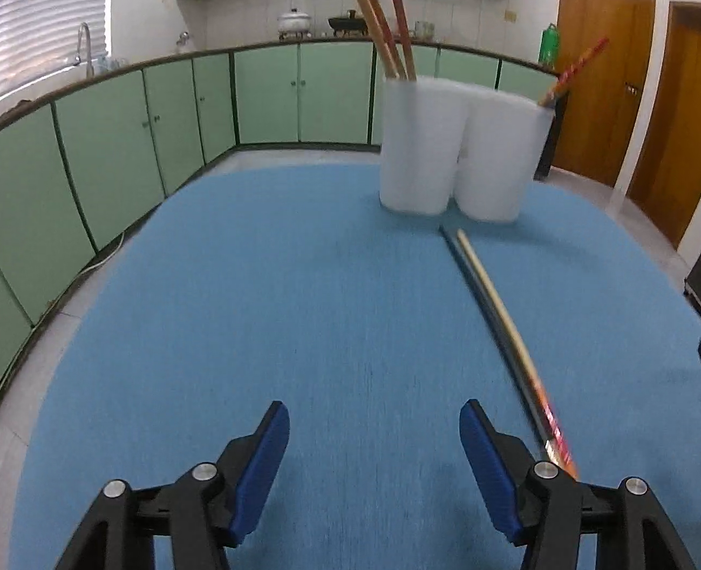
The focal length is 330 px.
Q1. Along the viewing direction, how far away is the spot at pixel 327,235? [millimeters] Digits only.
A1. 267

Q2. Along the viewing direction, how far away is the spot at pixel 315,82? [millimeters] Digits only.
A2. 1809

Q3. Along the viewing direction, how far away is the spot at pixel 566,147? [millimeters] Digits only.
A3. 2137

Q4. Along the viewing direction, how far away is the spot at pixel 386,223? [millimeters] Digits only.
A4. 282

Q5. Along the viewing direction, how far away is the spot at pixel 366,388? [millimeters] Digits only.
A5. 158

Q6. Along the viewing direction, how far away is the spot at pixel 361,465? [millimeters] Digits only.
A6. 127

